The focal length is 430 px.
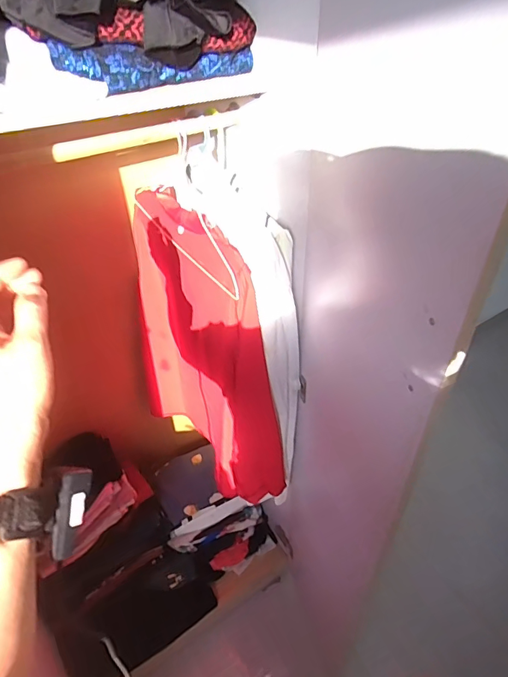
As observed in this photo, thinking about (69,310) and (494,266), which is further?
(69,310)

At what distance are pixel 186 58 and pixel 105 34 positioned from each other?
10.2 cm

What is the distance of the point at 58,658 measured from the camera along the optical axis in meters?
1.102

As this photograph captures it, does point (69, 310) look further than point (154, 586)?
No

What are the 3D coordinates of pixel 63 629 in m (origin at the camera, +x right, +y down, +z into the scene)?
(-0.491, 0.749, 1.120)

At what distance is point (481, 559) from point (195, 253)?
150.1 centimetres

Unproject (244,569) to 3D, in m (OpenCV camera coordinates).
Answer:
(-0.031, 0.757, 1.427)

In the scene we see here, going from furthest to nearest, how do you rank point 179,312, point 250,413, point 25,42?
point 179,312
point 250,413
point 25,42

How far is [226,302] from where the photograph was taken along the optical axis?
74.0 centimetres

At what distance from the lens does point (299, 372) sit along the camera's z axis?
2.843 ft

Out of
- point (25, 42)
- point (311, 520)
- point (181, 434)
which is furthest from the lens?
point (181, 434)

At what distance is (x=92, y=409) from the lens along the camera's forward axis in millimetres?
1201

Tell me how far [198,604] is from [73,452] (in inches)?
24.04

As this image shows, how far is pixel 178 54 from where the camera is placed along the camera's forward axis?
568mm

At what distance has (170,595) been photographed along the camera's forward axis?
128.1 cm

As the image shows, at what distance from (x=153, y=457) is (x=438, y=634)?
1183 millimetres

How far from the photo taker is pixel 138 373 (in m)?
1.240

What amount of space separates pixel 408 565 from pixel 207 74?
1697 mm

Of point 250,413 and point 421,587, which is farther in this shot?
point 421,587

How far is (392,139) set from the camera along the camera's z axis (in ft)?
1.651

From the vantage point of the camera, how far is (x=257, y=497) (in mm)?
1016

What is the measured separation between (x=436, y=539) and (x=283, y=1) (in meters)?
1.673

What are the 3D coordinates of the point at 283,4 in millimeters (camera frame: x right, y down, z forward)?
(43, -486, 632)
